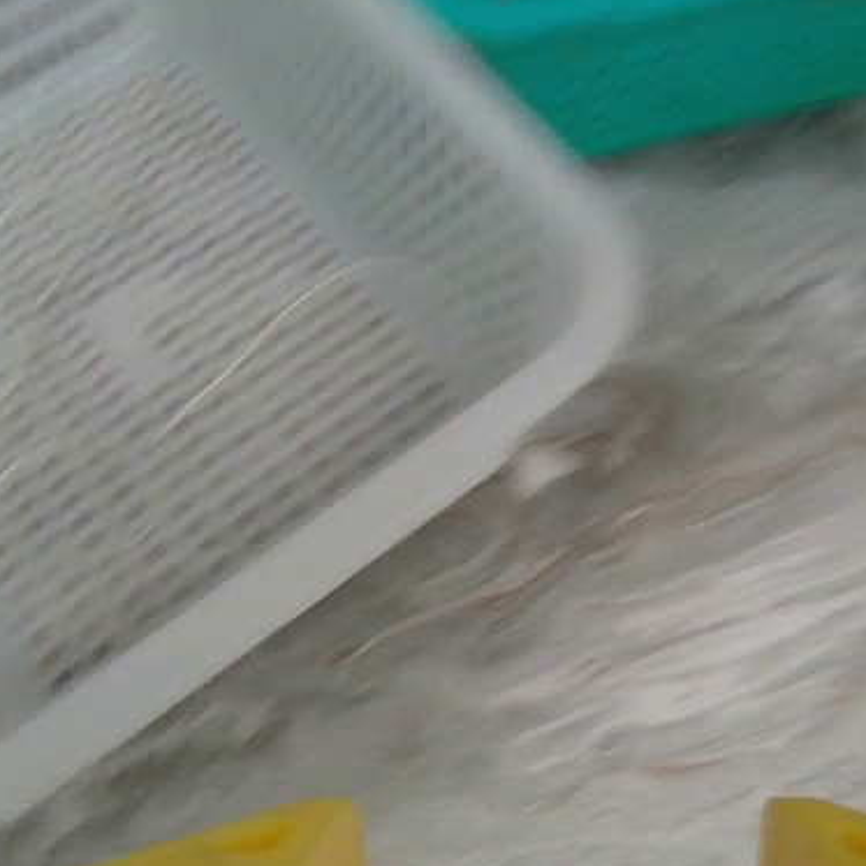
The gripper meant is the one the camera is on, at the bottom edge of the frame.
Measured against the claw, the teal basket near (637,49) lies right.
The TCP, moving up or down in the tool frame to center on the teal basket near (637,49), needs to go 80 mm up.
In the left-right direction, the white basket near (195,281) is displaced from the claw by 146 mm left.
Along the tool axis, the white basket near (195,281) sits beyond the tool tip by 295 mm.
